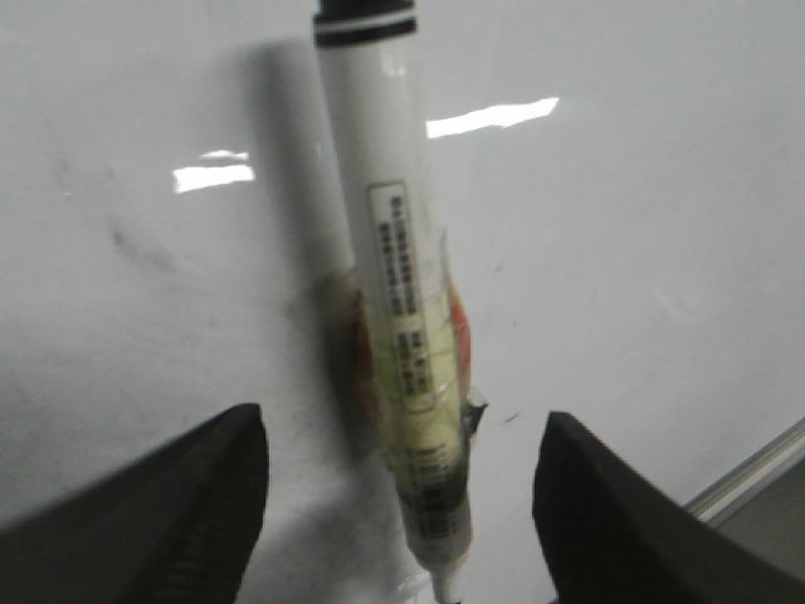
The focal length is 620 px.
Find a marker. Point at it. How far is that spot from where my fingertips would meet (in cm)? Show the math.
Where the fingertips would meet: pixel (401, 453), depth ≈ 11.6 cm
Marker: pixel (367, 43), depth ≈ 7.7 cm
Ahead = object depth − fingertip depth = 7.7 − 11.6 = -3.9 cm
Right of the fingertips ≈ -0.4 cm
Down from the fingertips ≈ -6.2 cm
Distance = √(ahead² + right² + down²) = √((-3.9)² + (-0.4)² + (-6.2)²) = 7.3 cm
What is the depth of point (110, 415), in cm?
9.9
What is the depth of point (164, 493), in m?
0.081
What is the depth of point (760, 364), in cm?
23.8
